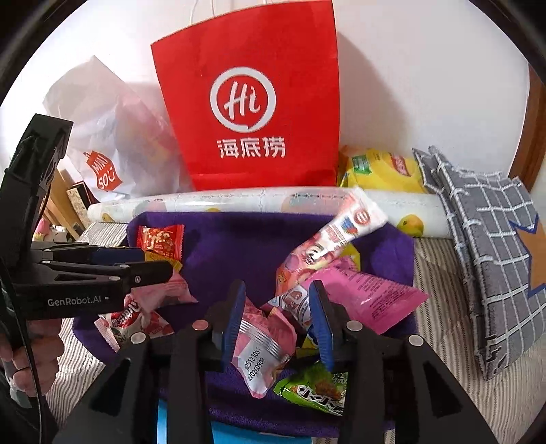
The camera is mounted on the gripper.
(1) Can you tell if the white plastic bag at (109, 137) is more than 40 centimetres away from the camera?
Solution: no
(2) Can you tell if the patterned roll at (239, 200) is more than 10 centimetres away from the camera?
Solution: yes
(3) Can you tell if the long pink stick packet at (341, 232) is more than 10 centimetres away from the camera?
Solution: yes
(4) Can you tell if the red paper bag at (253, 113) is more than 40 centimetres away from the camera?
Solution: no
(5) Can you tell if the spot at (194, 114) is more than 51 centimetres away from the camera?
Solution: no
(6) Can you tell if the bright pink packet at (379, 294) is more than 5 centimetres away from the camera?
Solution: yes
